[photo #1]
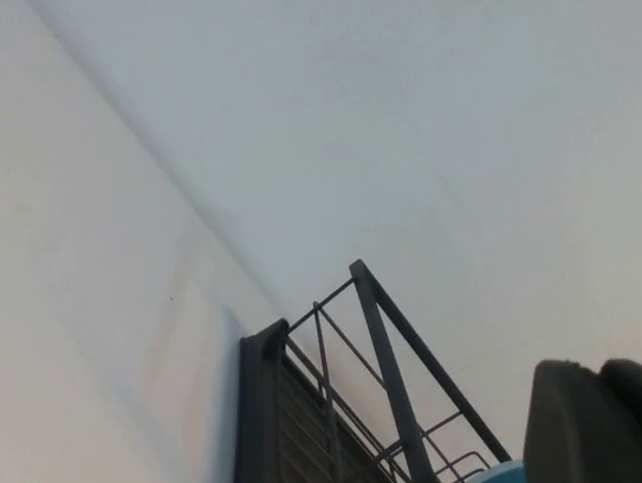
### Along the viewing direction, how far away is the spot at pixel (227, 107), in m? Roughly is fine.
Roughly 0.71 m

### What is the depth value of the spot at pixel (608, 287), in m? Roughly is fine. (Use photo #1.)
Roughly 0.78 m

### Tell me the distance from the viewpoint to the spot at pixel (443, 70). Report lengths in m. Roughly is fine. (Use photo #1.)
Roughly 0.69 m

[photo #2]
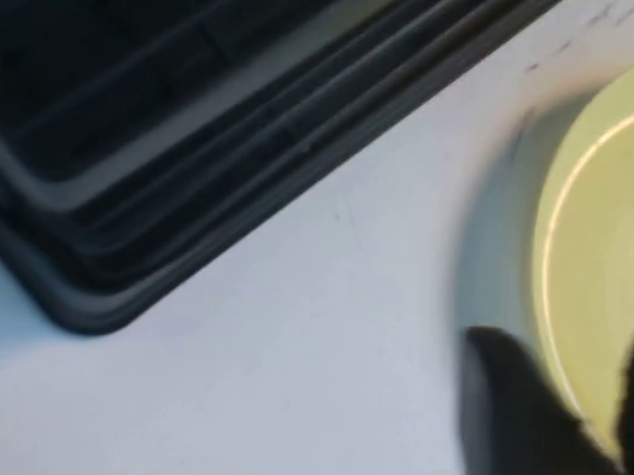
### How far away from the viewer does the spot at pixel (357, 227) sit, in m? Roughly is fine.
Roughly 0.24 m

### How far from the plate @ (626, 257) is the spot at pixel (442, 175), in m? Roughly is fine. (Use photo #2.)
Roughly 0.07 m

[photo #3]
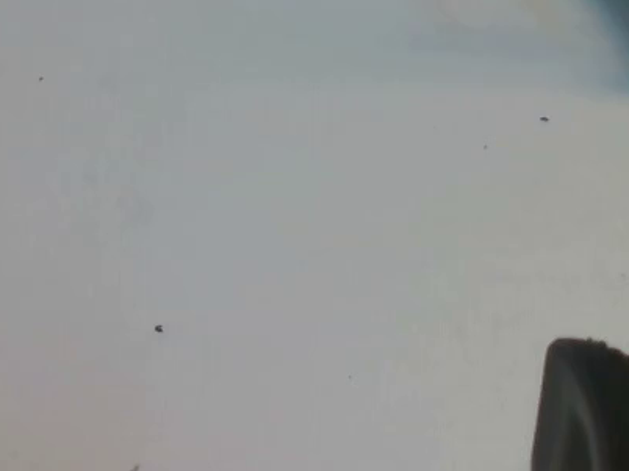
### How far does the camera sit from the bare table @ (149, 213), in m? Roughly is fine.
Roughly 0.33 m

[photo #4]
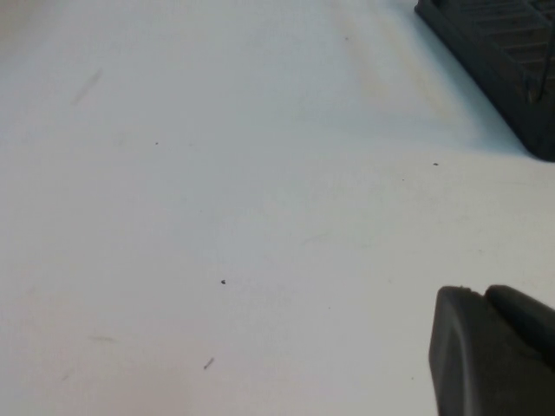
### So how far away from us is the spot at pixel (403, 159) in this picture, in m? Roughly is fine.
Roughly 0.37 m

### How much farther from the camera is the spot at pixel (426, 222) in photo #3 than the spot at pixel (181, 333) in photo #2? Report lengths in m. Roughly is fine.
0.11 m

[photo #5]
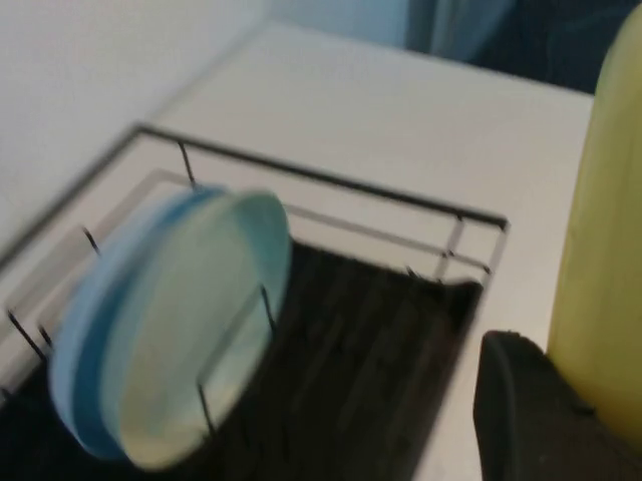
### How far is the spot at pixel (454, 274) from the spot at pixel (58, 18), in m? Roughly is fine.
Roughly 0.38 m

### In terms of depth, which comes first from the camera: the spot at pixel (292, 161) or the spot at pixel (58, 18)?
The spot at pixel (58, 18)

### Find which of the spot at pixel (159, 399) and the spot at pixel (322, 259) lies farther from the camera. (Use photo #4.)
The spot at pixel (322, 259)

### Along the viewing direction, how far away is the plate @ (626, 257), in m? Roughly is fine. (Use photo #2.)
Roughly 0.26 m

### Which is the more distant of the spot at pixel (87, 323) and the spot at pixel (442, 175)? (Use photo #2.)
The spot at pixel (442, 175)

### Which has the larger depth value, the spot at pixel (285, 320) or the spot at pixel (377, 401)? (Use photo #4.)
The spot at pixel (285, 320)

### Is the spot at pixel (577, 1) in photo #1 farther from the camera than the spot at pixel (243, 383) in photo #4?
Yes

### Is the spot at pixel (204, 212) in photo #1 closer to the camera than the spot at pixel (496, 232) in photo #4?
No

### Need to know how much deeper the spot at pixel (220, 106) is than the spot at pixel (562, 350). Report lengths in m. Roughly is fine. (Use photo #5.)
Roughly 0.57 m

